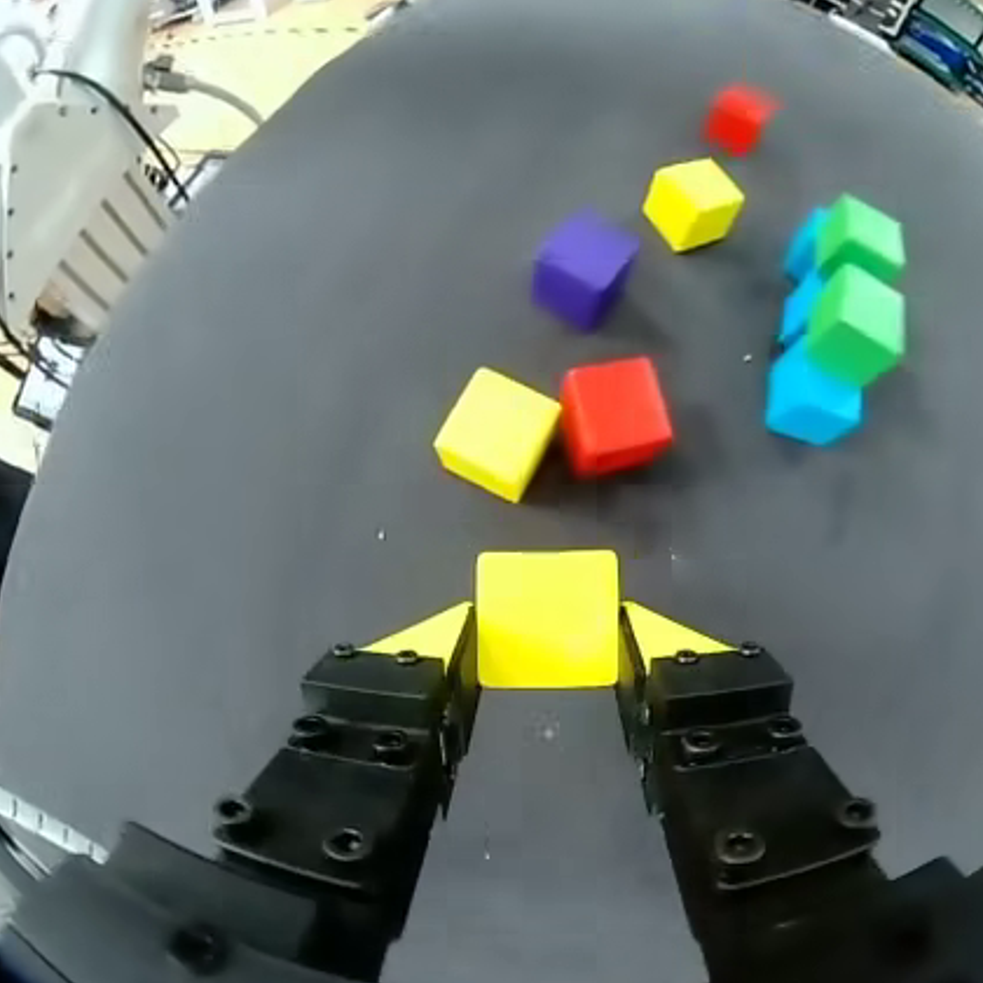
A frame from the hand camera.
If someone meant to list the purple cube at (583, 260) and the green cube at (855, 340) from right to left but mistakenly went left to right, which would they name first, the purple cube at (583, 260) or the green cube at (855, 340)?
(A) the green cube (B) the purple cube
Answer: B
If the image were rotated 180 degrees, which side of the green cube at (855, 340) would the red plastic cube at (614, 417) be on, left or right?
(A) right (B) left
Answer: A
